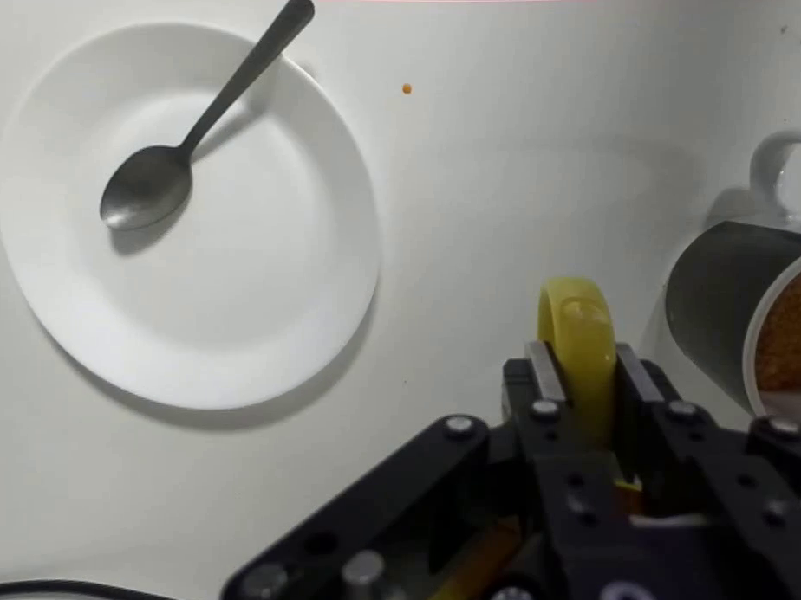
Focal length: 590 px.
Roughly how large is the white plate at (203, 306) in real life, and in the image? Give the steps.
Real span ≈ 18.4 cm
Edges: (112, 32), (263, 399)
Span in the image = √((263 - 112)² + (399 - 32)²) = 397 px
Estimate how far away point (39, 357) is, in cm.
32.4
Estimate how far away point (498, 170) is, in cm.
29.3
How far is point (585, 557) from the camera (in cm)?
7.8
